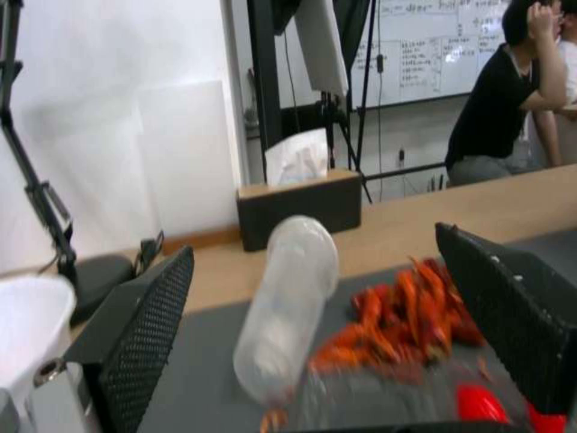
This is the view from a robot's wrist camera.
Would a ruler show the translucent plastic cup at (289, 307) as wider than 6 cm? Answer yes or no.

Yes.

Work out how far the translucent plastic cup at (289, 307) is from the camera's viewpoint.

28.3 cm.

